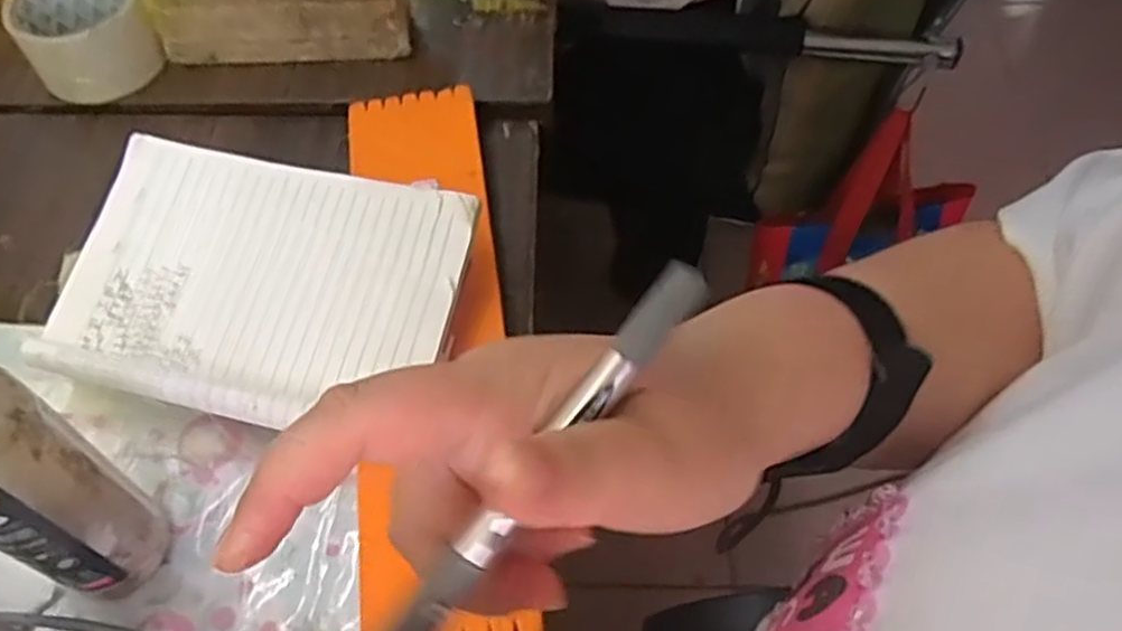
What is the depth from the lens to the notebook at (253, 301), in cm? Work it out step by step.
Opposite edges: (77, 257), (449, 329)
True size across the view: about 19.6 cm
Apparent size = sqrt((449 - 77)^2 + (329 - 257)^2) = 379 px
Focal length: about 800 px
Distance = focal length * true size / apparent size = 800 * 19.6 / 379 = 41.4 cm
